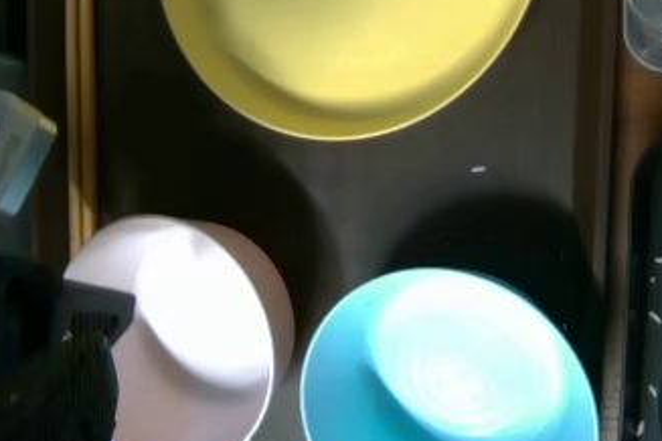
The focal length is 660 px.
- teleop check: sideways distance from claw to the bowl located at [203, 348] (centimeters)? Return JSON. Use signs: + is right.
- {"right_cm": -9.3}
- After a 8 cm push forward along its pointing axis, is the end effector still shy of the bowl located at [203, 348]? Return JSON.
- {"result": true}
